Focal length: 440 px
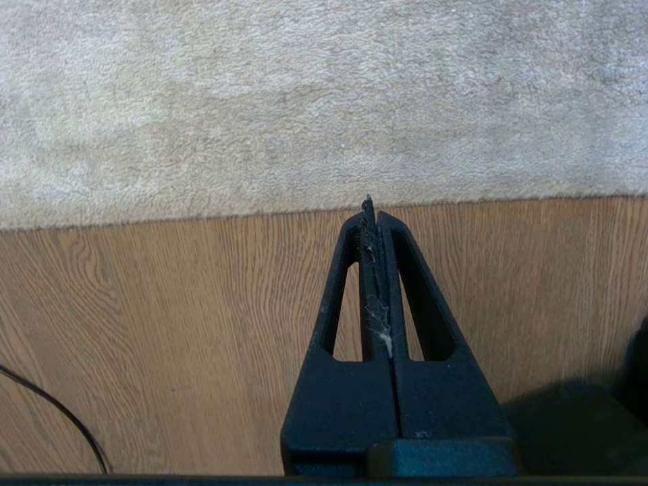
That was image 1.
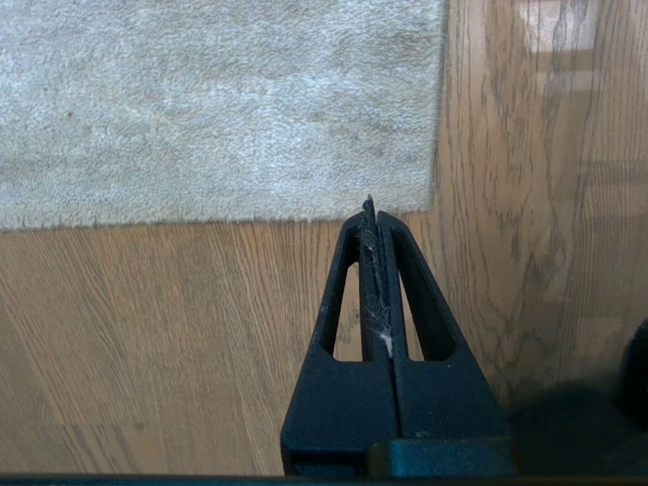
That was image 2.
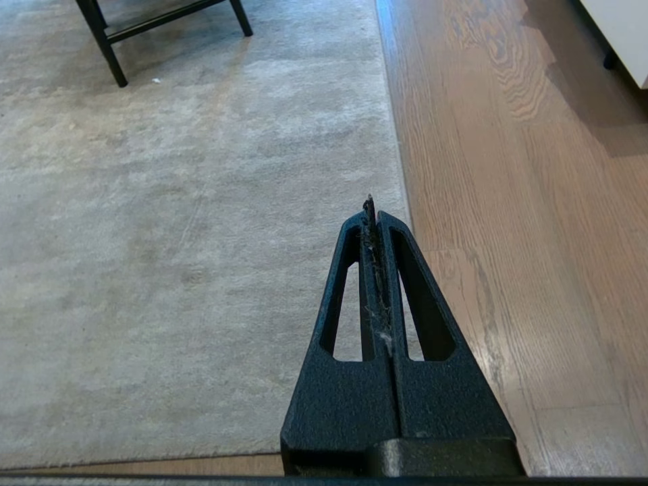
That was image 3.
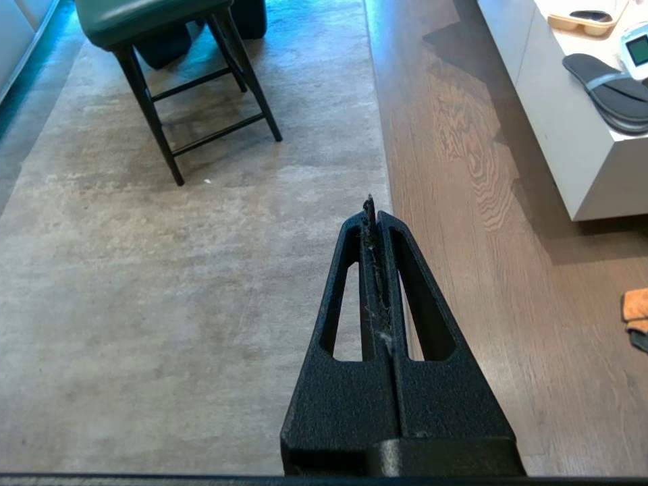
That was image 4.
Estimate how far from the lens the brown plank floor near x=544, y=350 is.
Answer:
43.1in
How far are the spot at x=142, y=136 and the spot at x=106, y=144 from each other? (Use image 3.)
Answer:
3.8in
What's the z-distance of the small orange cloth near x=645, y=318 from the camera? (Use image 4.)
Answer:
42.1in
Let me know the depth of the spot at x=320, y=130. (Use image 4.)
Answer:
65.8in
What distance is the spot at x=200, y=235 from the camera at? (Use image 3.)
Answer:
36.5in
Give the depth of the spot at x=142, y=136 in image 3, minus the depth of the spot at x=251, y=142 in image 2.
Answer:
28.8in
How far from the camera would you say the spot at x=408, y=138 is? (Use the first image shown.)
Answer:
16.2in
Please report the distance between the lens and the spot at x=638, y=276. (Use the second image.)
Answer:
18.0in
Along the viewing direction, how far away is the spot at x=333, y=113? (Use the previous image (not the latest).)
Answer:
42.6in
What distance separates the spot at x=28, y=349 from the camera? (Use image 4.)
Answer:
52.1in
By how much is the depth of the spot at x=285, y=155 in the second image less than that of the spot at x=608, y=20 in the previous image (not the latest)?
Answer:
20.3in
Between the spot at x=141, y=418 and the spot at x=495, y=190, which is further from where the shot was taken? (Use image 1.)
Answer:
the spot at x=141, y=418
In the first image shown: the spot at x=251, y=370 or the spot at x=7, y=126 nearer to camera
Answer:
the spot at x=7, y=126
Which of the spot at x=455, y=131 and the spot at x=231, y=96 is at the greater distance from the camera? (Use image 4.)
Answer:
the spot at x=231, y=96
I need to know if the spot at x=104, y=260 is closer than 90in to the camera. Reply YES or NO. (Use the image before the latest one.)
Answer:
YES
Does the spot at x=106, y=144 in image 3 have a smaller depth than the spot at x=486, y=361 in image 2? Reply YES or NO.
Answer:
NO
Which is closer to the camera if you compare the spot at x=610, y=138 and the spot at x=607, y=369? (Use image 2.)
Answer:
the spot at x=610, y=138
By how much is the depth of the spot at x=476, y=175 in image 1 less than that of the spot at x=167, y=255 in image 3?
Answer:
19.4in
